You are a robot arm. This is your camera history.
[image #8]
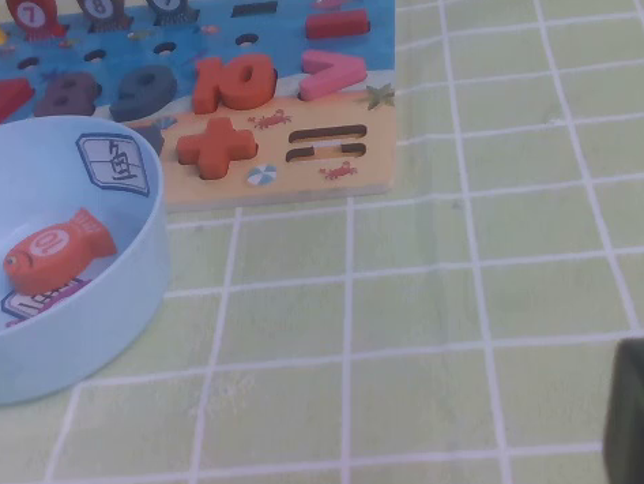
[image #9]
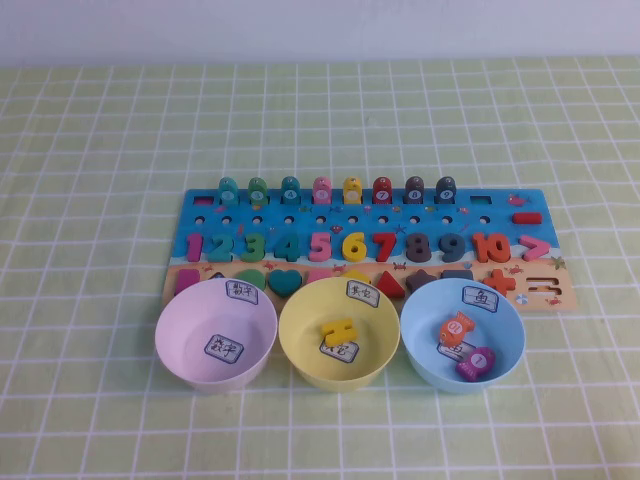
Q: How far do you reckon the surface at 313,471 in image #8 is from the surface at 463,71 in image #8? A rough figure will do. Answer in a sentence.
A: They're about 23 cm apart.
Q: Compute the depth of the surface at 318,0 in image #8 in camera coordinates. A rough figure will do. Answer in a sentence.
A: That's 49 cm.
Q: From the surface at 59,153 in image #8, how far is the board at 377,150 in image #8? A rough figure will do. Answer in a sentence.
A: The distance is about 14 cm.
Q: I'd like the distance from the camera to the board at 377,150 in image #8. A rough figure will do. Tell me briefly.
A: Roughly 38 cm.
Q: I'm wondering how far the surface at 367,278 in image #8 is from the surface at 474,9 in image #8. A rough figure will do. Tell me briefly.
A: Roughly 21 cm in a straight line.
